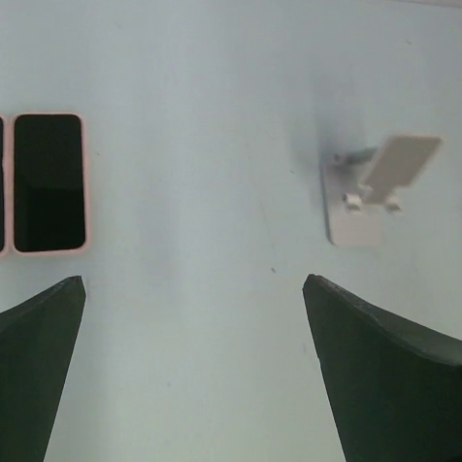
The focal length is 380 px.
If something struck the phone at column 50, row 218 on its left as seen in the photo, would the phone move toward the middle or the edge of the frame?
the middle
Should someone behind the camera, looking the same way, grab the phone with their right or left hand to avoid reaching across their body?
left
